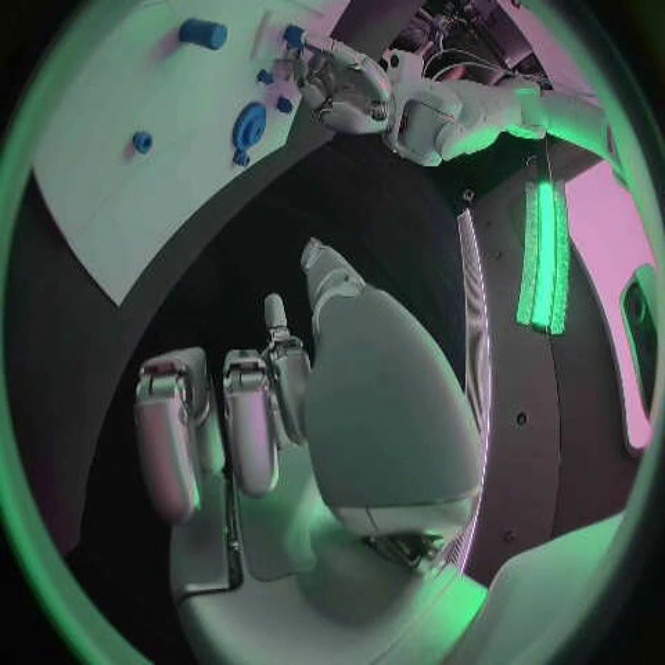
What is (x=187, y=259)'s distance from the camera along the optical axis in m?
0.270

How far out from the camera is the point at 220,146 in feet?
0.569

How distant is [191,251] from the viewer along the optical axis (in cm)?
26.9

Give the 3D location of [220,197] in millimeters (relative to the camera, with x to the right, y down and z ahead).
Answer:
(-183, -187, 260)

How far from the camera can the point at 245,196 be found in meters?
0.345

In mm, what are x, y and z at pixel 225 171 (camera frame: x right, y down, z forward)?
(-154, -195, 217)

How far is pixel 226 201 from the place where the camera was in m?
0.285

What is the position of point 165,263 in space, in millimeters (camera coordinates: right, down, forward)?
(-244, -83, 212)

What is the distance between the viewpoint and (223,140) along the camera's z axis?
17.0 cm

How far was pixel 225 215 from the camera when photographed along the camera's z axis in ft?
1.022

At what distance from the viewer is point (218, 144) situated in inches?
6.58

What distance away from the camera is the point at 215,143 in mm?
161
